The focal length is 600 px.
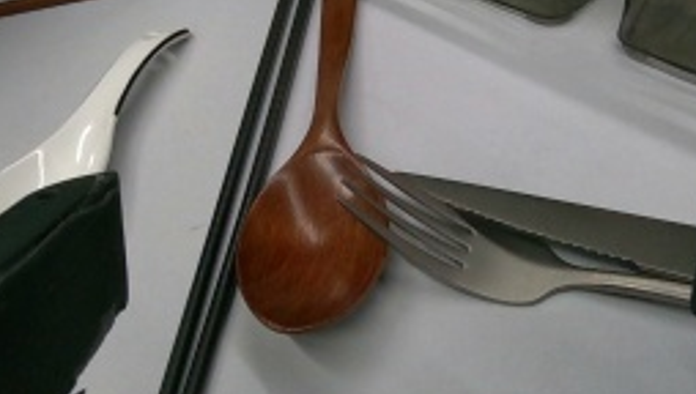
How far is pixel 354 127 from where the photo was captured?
21.0 cm

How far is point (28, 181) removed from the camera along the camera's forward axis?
0.200 metres

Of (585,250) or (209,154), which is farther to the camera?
(209,154)

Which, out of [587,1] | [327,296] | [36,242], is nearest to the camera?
[36,242]

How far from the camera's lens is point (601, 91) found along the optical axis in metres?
0.204

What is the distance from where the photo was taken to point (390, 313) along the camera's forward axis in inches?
6.37

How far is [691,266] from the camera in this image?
0.490ft

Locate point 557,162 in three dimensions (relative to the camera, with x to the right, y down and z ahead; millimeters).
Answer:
(66, -11, 186)

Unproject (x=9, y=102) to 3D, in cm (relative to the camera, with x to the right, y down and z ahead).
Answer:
(-14.6, -4.1, 25.2)

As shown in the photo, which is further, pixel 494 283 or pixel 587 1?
pixel 587 1

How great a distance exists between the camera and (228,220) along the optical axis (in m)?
0.191

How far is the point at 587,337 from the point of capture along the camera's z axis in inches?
5.88

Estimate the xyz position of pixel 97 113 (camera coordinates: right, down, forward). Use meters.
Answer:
(-0.092, -0.031, 0.217)

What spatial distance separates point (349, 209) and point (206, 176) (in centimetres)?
6.5

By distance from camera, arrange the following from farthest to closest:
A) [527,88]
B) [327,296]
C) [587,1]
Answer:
[587,1]
[527,88]
[327,296]

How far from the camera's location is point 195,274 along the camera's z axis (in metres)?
0.176

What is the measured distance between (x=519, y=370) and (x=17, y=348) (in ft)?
0.377

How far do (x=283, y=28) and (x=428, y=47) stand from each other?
2.60 inches

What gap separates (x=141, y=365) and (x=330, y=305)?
55mm

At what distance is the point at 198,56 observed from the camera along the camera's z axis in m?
0.254

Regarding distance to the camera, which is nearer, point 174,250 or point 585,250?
point 585,250

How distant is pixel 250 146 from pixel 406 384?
0.334 ft

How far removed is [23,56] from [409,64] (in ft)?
0.608
